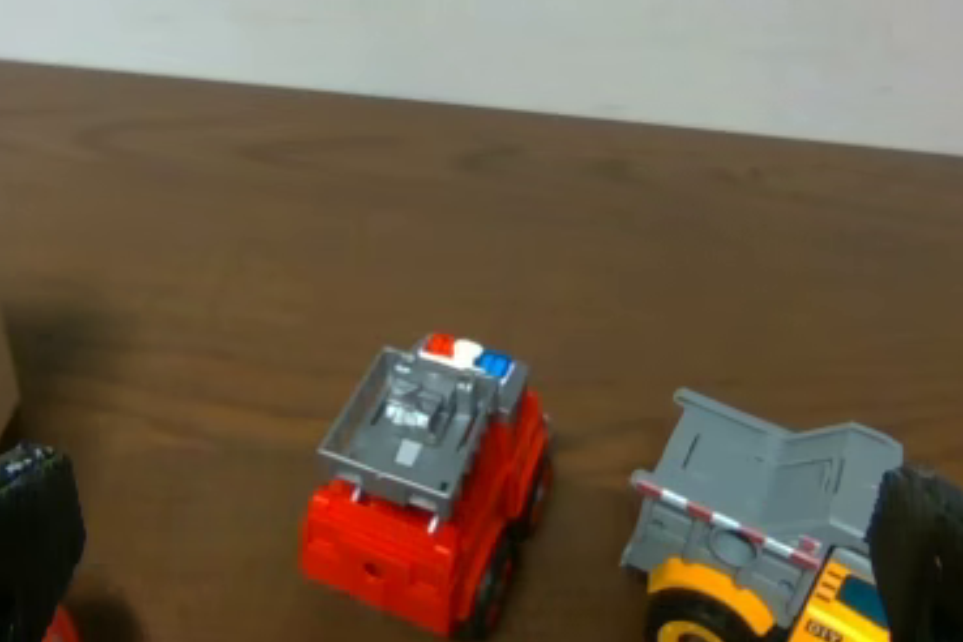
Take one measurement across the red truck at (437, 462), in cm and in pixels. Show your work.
Real size ~ 8.0 cm
Edge pixels: (380, 607), (484, 348)
Size in pixels = sqrt((484 - 380)**2 + (607 - 348)**2) = 279 px
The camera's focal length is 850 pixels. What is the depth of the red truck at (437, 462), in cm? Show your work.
Distance from the camera = focal length * real size / size in pixels = 850 * 8.0 / 279 = 24.4 cm
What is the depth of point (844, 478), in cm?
23.3
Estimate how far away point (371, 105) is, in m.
0.606
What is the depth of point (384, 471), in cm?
22.0
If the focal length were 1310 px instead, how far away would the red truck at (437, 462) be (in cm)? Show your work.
Distance from the camera = focal length * real size / size in pixels = 1310 * 8.0 / 279 = 37.6 cm
